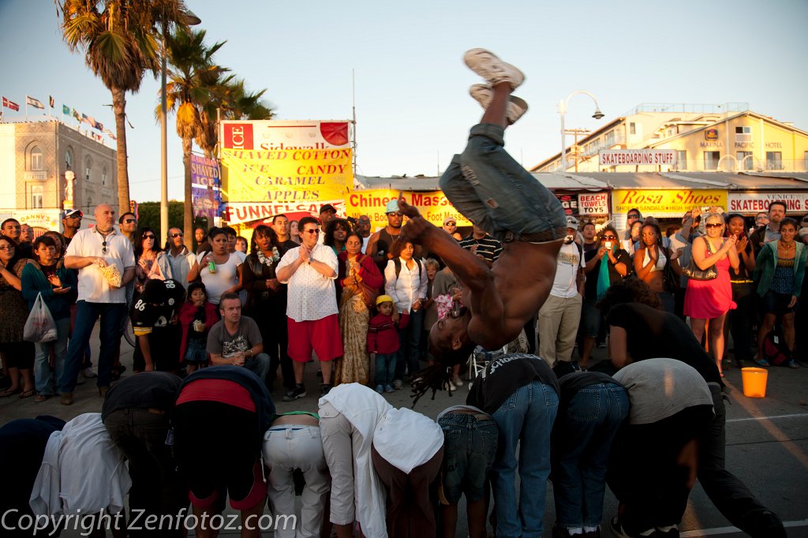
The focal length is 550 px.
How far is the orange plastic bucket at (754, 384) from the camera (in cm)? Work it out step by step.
Edges: (754, 367), (754, 398)
True size ≈ 33.4 cm
Apparent size = 398 - 367 = 31 px
Depth = focal length · true size / apparent size = 550 · 33.4 / 31 = 592.6 cm
